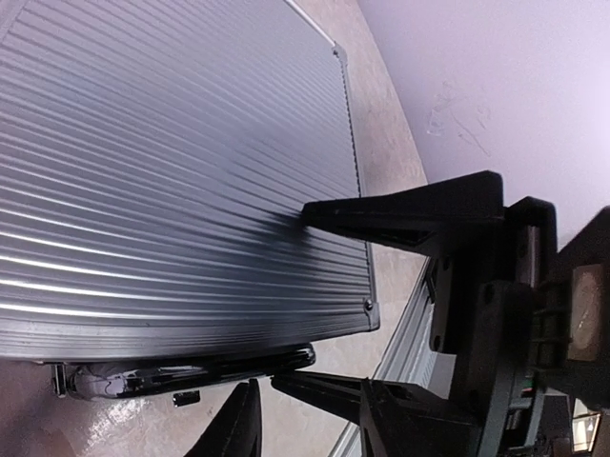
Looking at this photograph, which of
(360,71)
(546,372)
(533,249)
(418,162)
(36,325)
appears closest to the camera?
(36,325)

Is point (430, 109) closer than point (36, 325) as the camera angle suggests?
No

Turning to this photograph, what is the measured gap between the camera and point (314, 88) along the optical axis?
17.8 centimetres

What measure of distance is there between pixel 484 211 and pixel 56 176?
13.1 cm

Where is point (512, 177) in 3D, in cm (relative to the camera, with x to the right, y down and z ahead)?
(46.6, -11.7, 65.7)

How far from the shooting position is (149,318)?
7.6cm

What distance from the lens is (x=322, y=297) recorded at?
0.474ft

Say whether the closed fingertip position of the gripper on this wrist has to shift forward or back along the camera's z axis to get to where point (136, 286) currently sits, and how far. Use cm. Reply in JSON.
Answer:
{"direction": "back", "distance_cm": 1.9}

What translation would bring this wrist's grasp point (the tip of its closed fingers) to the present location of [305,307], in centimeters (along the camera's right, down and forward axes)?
(-0.1, -1.9, 3.9)

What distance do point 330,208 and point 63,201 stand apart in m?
0.097

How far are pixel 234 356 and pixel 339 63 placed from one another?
20.6 cm

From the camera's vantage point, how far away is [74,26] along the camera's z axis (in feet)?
0.214

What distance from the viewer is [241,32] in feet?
0.427

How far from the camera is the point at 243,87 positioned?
0.410 ft

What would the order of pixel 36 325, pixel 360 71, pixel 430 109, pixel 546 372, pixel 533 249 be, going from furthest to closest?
pixel 430 109
pixel 360 71
pixel 533 249
pixel 546 372
pixel 36 325

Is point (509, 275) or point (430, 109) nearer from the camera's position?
point (509, 275)

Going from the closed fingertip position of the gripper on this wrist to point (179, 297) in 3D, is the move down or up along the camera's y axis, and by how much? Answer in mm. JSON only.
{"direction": "up", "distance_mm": 32}

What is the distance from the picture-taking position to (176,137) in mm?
94

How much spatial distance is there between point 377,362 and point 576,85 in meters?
0.694

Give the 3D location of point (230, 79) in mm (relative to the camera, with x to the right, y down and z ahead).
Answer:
(-29, -58, 119)

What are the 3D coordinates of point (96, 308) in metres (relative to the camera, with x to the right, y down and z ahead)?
(-0.047, 0.018, 0.065)

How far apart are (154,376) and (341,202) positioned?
0.092 m

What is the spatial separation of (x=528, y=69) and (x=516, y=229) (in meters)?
0.675

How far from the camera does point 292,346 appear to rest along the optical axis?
12.3 centimetres

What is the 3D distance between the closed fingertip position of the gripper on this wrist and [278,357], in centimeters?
2.8

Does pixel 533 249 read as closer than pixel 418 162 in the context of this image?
Yes

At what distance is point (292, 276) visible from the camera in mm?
131
